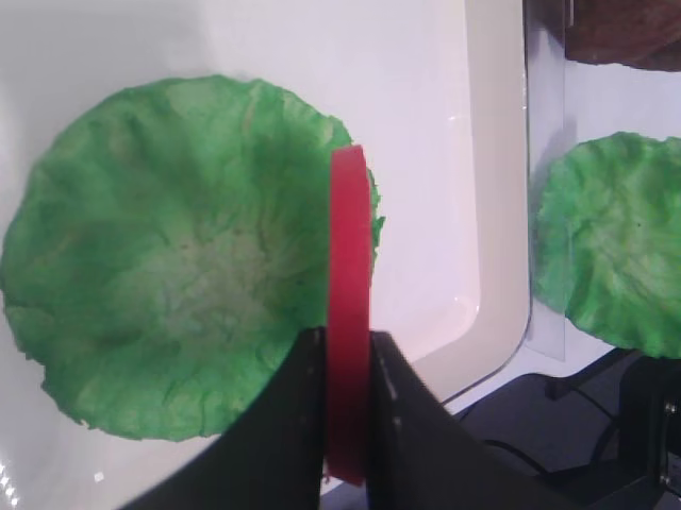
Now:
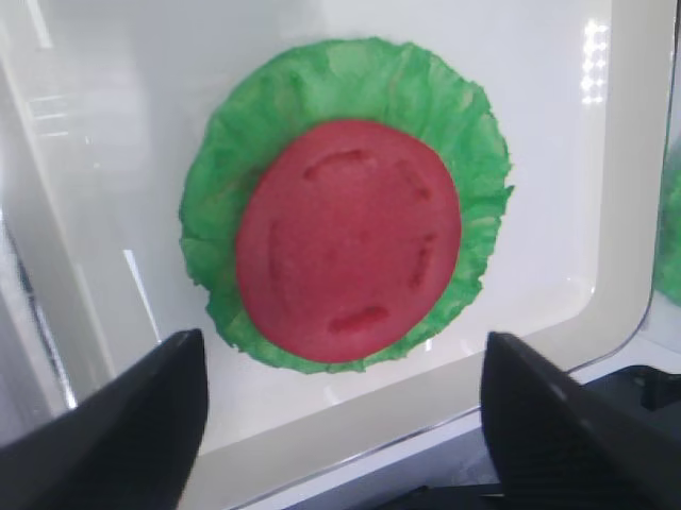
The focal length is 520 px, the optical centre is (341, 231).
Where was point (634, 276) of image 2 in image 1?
[513, 292]
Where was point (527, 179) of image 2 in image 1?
[398, 205]
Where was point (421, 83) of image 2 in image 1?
[277, 119]
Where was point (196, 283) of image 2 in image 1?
[28, 357]
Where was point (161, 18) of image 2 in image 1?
out of view
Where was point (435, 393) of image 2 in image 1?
hidden
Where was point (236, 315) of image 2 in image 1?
[84, 387]
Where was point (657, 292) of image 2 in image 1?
[537, 303]
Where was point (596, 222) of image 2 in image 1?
[474, 243]
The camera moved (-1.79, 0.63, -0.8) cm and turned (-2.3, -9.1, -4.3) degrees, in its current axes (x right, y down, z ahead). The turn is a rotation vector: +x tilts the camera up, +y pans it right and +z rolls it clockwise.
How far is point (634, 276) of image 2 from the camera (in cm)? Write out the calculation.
In image 1: (513, 292)
Lens distortion: small
Corrected for the turn = (513, 292) rotated by (2.3, 9.1, 4.3) degrees = (605, 291)
Disparity in x = 605 - 634 = -29 px
Pixels from centre = 605 - 341 = 264 px
Depth = (focal length * move right - pixels from centre * move ahead) / disparity = (520 * (-1.79) - 264 * (-0.8)) / (-29) = (-930.8 - (-211.2)) / (-29) = -719.6 / (-29) = 24.8 cm
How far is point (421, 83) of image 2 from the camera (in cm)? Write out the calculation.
In image 1: (277, 119)
Lens distortion: small
Corrected for the turn = (277, 119) rotated by (2.3, 9.1, 4.3) degrees = (369, 96)
Disparity in x = 369 - 421 = -52 px
Pixels from centre = 369 - 341 = 28 px
Depth = (focal length * move right - pixels from centre * move ahead) / disparity = (520 * (-1.79) - 28 * (-0.8)) / (-52) = (-930.8 - (-22.4)) / (-52) = -908.4 / (-52) = 17.5 cm
